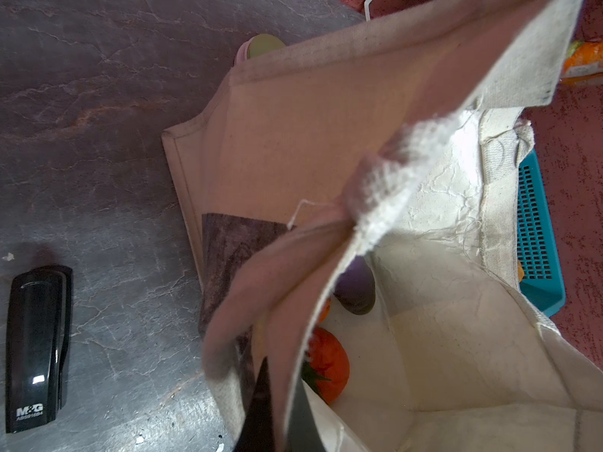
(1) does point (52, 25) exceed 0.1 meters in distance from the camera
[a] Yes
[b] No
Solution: a
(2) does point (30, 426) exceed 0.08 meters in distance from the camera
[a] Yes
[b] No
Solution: a
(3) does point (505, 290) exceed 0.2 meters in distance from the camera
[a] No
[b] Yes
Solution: b
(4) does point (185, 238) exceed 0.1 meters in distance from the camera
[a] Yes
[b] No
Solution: a
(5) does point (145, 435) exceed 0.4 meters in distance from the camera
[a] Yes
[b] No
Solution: b
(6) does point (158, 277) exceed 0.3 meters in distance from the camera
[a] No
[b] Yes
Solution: a
